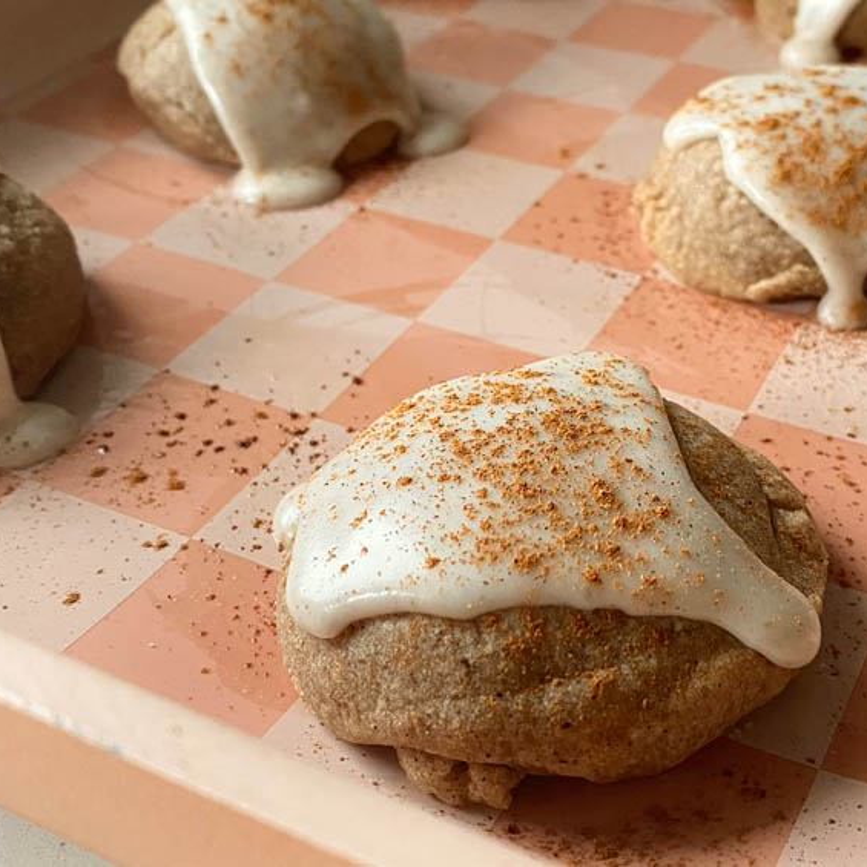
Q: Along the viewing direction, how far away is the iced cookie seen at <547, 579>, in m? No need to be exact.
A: about 0.23 meters
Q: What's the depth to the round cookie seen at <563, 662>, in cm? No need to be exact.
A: about 24 centimeters
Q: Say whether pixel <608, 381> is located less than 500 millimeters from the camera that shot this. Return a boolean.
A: true
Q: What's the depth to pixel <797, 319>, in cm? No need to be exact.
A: about 32 centimeters
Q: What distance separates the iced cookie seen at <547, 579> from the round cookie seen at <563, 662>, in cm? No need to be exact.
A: about 1 centimeter
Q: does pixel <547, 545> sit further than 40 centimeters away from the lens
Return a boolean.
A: false
